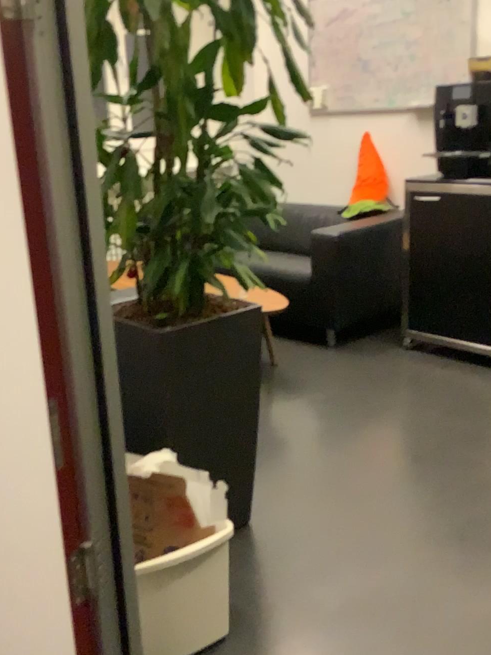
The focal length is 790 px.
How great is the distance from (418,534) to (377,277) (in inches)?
87.0

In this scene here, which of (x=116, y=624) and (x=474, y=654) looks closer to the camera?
(x=116, y=624)

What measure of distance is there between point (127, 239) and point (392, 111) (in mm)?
3035

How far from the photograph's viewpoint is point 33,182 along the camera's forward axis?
141cm

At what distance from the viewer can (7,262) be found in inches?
56.7

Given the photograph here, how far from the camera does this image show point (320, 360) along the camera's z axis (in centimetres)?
417

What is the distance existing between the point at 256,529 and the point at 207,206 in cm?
107

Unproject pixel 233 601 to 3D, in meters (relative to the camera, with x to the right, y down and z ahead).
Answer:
(-0.03, 0.76, 2.20)

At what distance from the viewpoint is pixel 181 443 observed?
2356 mm

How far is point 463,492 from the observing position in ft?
9.11

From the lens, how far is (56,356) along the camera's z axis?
1.51m

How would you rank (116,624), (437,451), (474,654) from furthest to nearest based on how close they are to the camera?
(437,451) > (474,654) > (116,624)

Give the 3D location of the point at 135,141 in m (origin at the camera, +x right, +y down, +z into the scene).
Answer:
(-0.31, -0.53, 2.24)

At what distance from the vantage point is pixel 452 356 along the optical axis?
4145 millimetres

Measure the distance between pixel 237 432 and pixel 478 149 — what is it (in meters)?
2.27

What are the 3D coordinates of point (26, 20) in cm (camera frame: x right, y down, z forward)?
(-38, -53, 135)

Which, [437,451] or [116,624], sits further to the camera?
[437,451]

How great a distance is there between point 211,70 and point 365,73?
2675 mm

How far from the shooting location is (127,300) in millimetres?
2250

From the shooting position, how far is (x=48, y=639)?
66.0 inches

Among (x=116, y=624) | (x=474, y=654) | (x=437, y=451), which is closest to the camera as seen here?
(x=116, y=624)

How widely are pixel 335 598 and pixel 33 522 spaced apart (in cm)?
98
